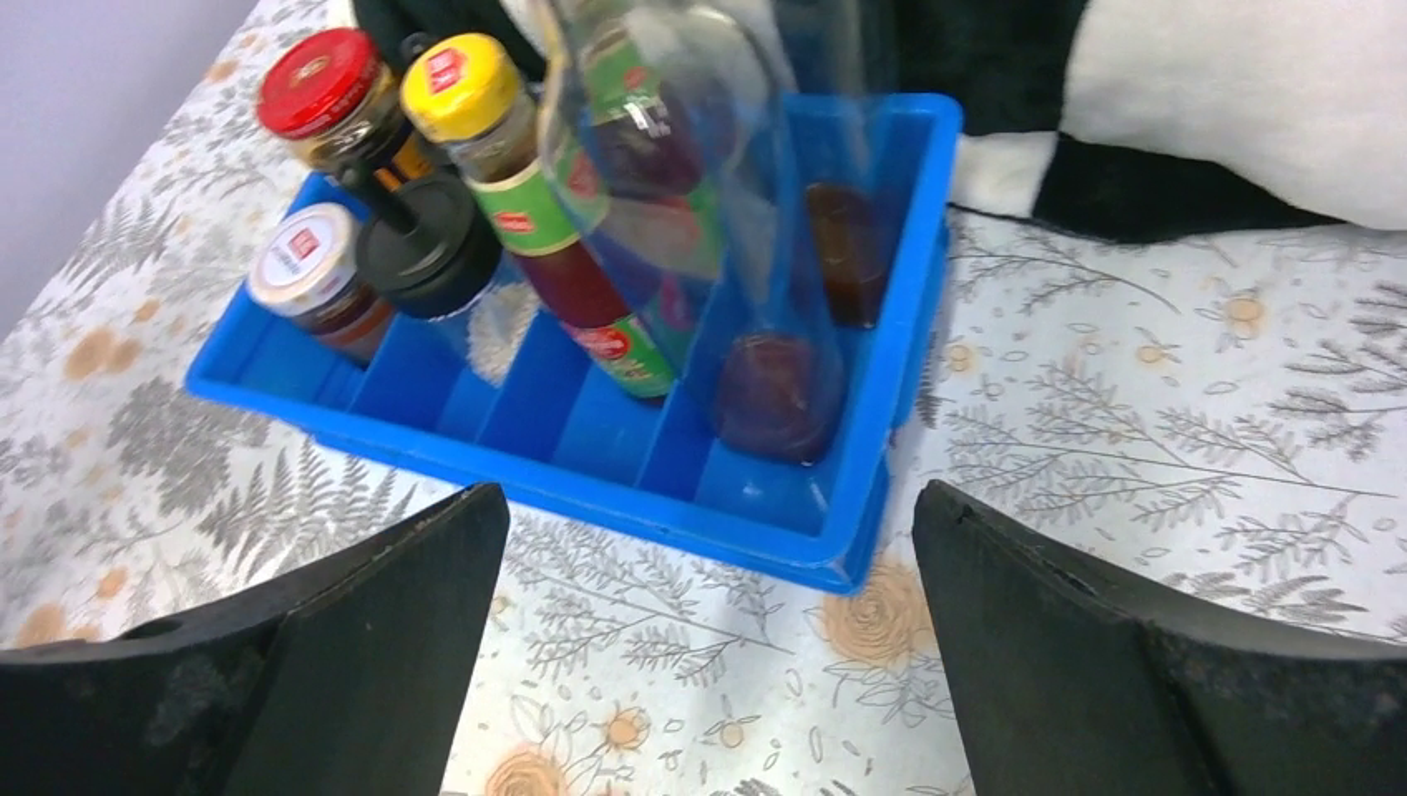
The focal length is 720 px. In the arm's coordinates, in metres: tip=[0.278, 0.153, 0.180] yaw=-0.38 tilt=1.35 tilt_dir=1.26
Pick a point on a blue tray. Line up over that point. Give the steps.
Blue tray: pixel (618, 463)
Spot straight below the gripper: (840, 627)
Gap right in the picture ≈ -0.102 m
Gap up in the picture ≈ 0.083 m
Picture right, in the arm's axes = (cos(yaw), sin(yaw)) = (cos(-0.38), sin(-0.38)) = (0.929, -0.371)
Picture up, in the arm's axes = (-sin(yaw), cos(yaw)) = (0.371, 0.929)
Move = gap right · picture right + gap up · picture up = -0.102 · (0.929, -0.371) + 0.083 · (0.371, 0.929) = (-0.064, 0.115) m
Target = tip + move = (0.278, 0.153) + (-0.064, 0.115) = (0.214, 0.268) m
Length of the move = √((-0.064)² + 0.115²) = 0.132 m
Lined up before the move (within 0.02 m)? 0.132 ≥ 0.02, so no
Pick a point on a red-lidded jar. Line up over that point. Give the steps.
Red-lidded jar: pixel (329, 98)
Spot straight below the gripper: (840, 627)
Gap right in the picture ≈ -0.190 m
Gap up in the picture ≈ 0.220 m
Picture right, in the arm's axes = (cos(yaw), sin(yaw)) = (cos(-0.38), sin(-0.38)) = (0.929, -0.371)
Picture up, in the arm's axes = (-sin(yaw), cos(yaw)) = (0.371, 0.929)
Move = gap right · picture right + gap up · picture up = -0.190 · (0.929, -0.371) + 0.220 · (0.371, 0.929) = (-0.095, 0.275) m
Target = tip + move = (0.278, 0.153) + (-0.095, 0.275) = (0.183, 0.428) m
Length of the move = √((-0.095)² + 0.275²) = 0.291 m
Lined up before the move (within 0.02 m)? 0.291 ≥ 0.02, so no
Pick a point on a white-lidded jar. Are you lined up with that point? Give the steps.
White-lidded jar: pixel (309, 289)
Spot straight below the gripper: (840, 627)
Gap right in the picture ≈ -0.220 m
Gap up in the picture ≈ 0.149 m
Picture right, in the arm's axes = (cos(yaw), sin(yaw)) = (cos(-0.38), sin(-0.38)) = (0.929, -0.371)
Picture up, in the arm's axes = (-sin(yaw), cos(yaw)) = (0.371, 0.929)
Move = gap right · picture right + gap up · picture up = -0.220 · (0.929, -0.371) + 0.149 · (0.371, 0.929) = (-0.149, 0.220) m
Target = tip + move = (0.278, 0.153) + (-0.149, 0.220) = (0.129, 0.373) m
Length of the move = √((-0.149)² + 0.220²) = 0.266 m
Lined up (within 0.02 m)? 0.266 ≥ 0.02, so no
